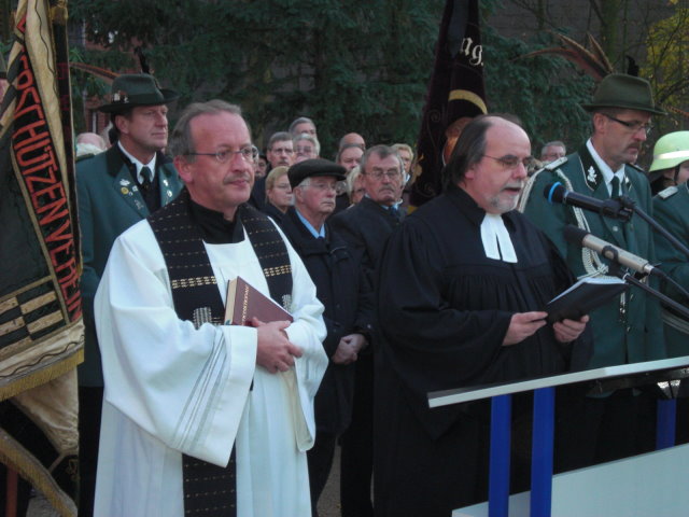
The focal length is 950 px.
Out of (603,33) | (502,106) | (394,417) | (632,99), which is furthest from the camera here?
(603,33)

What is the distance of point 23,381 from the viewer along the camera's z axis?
3.47 m

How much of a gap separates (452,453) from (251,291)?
47.2 inches

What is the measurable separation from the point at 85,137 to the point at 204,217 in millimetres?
5329

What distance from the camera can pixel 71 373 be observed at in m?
3.76

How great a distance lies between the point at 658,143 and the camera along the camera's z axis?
20.9 feet

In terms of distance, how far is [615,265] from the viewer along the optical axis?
3.50 m

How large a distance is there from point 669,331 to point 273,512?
9.57ft

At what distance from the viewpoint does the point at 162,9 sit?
12.7 metres

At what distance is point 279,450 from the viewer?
3586 mm

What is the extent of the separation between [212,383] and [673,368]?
174 cm

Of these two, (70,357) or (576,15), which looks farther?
(576,15)

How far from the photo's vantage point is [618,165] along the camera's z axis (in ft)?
16.5

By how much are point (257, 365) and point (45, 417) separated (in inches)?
36.2

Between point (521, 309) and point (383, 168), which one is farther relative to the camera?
point (383, 168)

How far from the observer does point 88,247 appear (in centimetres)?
463

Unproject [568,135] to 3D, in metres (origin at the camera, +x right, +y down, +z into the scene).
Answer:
(3.49, -1.91, 14.73)

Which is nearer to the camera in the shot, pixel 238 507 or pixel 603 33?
pixel 238 507

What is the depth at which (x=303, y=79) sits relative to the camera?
14.1 meters

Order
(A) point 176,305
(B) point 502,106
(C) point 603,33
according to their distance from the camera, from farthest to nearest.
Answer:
1. (C) point 603,33
2. (B) point 502,106
3. (A) point 176,305

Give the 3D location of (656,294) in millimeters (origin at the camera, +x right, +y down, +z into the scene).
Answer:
(1107, 128, 3371)

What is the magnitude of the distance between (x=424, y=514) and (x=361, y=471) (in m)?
1.59

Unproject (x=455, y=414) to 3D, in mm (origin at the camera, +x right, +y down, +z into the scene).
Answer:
(469, 654, 3990)
